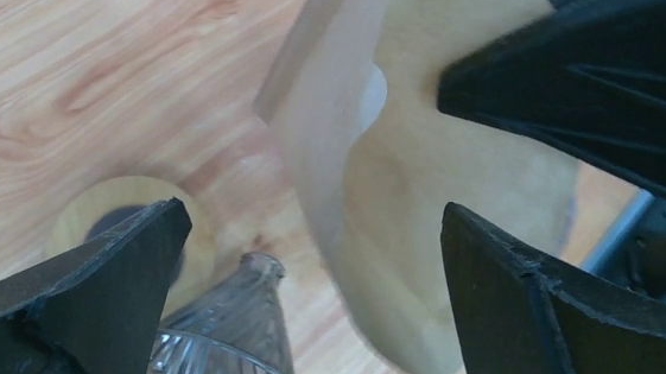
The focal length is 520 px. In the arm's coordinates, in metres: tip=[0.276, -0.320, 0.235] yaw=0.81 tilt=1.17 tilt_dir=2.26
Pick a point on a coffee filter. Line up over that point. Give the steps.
Coffee filter: pixel (405, 207)
Going straight down, the gripper lands at: (219, 252)
Gap right in the image: about 0.024 m
Gap up in the image: about 0.001 m
Image right, in the arm's axes = (cos(yaw), sin(yaw)) = (cos(0.81), sin(0.81)) = (0.689, 0.724)
Image up, in the arm's axes = (-sin(yaw), cos(yaw)) = (-0.724, 0.689)
Move = gap right * image right + gap up * image up = 0.024 * (0.689, 0.724) + 0.001 * (-0.724, 0.689) = (0.016, 0.018) m
Target = tip + move = (0.276, -0.320) + (0.016, 0.018) = (0.292, -0.302) m
Length of the move = sqrt(0.016^2 + 0.018^2) = 0.024 m
Already lined up (within 0.02 m)? 0.024 >= 0.02, so no
